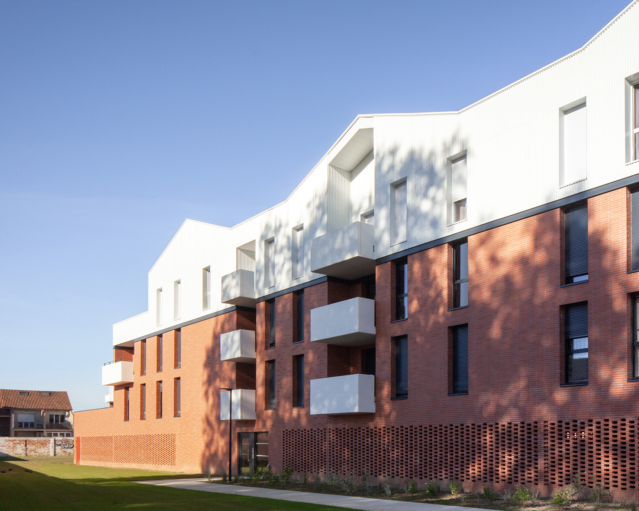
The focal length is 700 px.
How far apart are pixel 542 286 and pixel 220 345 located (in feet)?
61.7

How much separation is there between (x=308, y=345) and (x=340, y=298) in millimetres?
2316

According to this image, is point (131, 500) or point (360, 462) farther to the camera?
point (360, 462)

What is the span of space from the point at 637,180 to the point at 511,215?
3764 millimetres

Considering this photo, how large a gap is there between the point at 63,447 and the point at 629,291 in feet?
203

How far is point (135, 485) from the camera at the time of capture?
2560 centimetres

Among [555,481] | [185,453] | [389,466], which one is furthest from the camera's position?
[185,453]

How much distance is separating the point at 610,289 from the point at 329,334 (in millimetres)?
10983

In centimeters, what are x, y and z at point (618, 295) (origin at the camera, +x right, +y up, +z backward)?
(724, -96, -1720)

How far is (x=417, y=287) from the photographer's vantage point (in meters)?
23.2

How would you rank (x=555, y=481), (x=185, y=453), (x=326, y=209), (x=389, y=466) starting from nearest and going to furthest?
(x=555, y=481)
(x=389, y=466)
(x=326, y=209)
(x=185, y=453)

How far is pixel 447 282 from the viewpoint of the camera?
22039mm

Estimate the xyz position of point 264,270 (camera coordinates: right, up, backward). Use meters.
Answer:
(-2.52, -0.69, -32.02)

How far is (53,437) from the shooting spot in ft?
242

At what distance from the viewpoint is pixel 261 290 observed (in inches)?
1261

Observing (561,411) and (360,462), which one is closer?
(561,411)

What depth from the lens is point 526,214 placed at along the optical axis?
1963 cm

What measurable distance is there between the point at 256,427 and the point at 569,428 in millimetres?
16680

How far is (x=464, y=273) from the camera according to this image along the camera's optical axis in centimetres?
2186

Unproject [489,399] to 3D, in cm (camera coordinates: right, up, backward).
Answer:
(484, -412, -2017)

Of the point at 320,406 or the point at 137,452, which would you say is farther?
the point at 137,452

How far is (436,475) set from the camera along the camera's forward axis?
21666mm

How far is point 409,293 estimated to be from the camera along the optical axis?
77.3 feet
